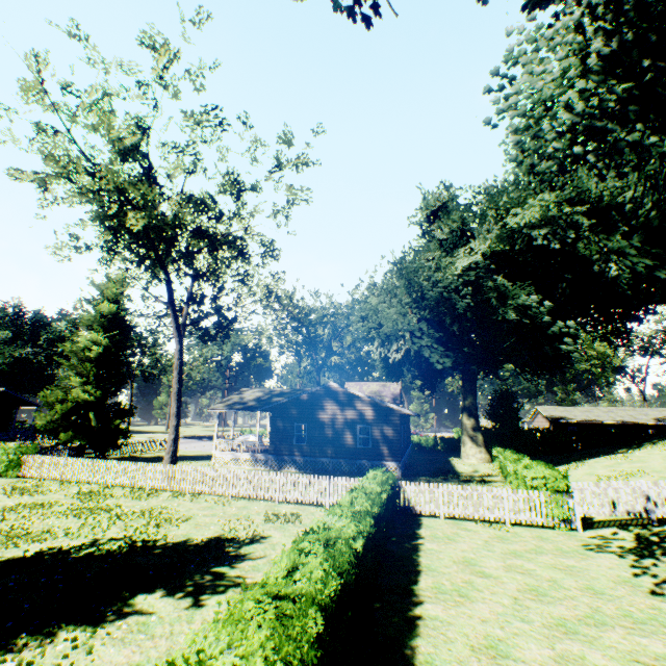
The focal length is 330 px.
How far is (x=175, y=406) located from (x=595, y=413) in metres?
59.9

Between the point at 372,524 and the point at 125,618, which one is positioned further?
the point at 372,524

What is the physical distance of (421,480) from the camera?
22.9 meters

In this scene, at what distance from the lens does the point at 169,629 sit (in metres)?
6.45

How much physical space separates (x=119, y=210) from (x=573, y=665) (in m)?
23.7

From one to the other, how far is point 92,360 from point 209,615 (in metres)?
27.6

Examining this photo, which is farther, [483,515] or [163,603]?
[483,515]

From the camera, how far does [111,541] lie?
1059cm

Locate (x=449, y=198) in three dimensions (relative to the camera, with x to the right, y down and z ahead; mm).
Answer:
(10921, -12684, 31344)

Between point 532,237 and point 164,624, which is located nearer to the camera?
point 164,624

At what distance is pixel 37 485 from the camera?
18219mm

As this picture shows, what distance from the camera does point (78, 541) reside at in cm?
1066

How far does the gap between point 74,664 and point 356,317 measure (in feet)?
91.2

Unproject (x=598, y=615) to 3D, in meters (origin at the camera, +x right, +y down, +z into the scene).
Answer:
(5.80, 6.17, 7.27)

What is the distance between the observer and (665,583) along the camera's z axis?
8828 millimetres

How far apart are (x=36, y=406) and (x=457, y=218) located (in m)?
61.8

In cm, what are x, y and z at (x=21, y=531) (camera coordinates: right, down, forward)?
(-1054, 670, 1126)

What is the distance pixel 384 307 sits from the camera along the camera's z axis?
1203 inches

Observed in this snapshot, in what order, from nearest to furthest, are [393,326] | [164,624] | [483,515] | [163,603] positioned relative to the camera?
[164,624]
[163,603]
[483,515]
[393,326]

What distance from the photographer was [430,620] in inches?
273

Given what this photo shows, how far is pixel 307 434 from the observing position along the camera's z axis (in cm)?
2583

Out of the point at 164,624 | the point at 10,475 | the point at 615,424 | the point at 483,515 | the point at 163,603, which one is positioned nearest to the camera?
the point at 164,624

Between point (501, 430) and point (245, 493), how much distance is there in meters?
36.8
